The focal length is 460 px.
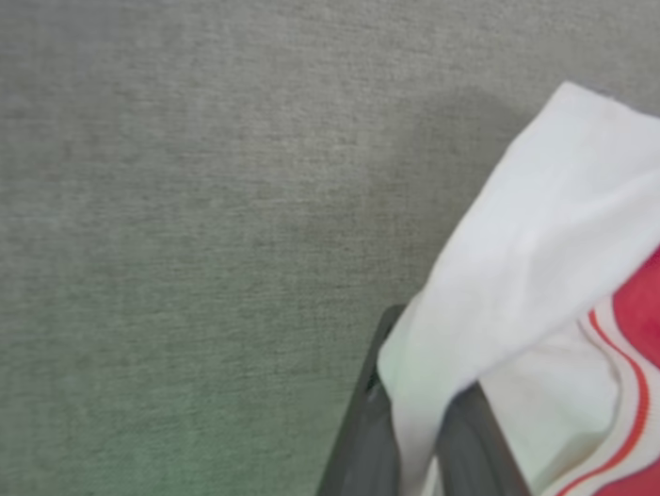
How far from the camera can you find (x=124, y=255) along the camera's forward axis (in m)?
0.126

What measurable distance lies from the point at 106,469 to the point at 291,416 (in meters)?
0.043

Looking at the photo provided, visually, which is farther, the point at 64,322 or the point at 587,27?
the point at 587,27

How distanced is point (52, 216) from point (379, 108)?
0.297ft

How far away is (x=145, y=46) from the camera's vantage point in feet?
0.447

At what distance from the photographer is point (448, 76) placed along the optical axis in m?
0.148

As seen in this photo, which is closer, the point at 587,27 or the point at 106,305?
the point at 106,305

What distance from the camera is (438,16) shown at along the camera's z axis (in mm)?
152

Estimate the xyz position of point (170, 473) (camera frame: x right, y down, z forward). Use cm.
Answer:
(-3.8, 5.5, 12.1)

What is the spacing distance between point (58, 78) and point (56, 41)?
11 mm

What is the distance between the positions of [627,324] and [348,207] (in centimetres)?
9.3

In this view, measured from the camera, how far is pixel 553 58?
15.7 centimetres

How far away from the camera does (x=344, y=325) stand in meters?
0.131

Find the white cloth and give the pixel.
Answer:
(532, 261)

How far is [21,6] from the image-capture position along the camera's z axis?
5.27 inches

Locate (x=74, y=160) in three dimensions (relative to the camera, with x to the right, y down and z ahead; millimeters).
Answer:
(-63, -22, 129)

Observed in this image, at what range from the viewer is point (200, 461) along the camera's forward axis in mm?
122
